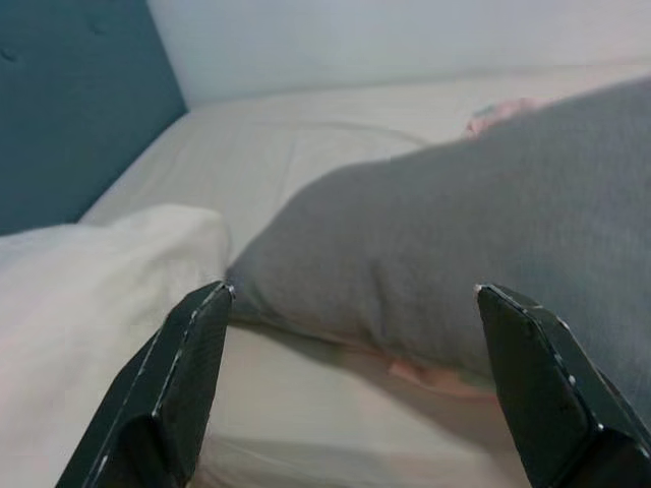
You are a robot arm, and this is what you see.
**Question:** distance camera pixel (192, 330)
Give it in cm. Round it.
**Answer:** Maybe 8 centimetres.

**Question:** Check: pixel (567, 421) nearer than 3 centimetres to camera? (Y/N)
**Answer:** N.

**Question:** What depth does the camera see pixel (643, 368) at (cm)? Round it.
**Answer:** I'd estimate 19 centimetres.

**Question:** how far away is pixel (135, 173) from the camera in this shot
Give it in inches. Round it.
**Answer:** That's 33 inches.

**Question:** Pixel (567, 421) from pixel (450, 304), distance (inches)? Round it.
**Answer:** Roughly 7 inches in a straight line.

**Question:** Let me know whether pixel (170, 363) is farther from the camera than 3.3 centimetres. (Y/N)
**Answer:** Y.

